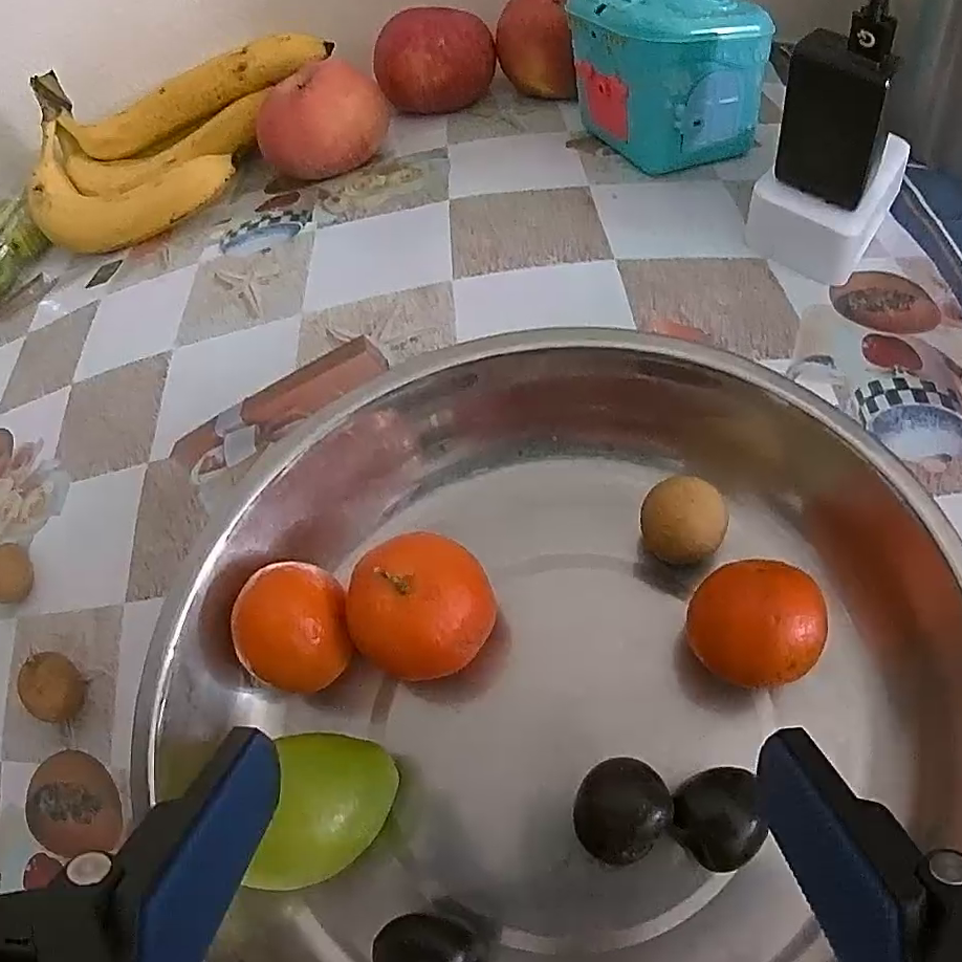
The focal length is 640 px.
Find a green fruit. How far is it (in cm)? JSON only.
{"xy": [334, 809], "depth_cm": 14.4}
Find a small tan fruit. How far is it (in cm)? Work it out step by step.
Pixel: (682, 521)
Edge pixels: (674, 569), (692, 475)
Apparent size = sqrt((692 - 674)^2 + (569 - 475)^2) = 96 px
Actual size: about 2.7 cm
Distance = focal length * actual size / apparent size = 640 * 2.7 / 96 = 18.0 cm
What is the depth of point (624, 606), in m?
0.18
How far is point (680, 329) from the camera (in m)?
0.22
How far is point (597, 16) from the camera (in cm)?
20.4
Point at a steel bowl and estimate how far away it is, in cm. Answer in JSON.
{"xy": [570, 468], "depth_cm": 20.1}
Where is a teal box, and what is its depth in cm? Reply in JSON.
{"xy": [664, 70], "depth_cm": 21.0}
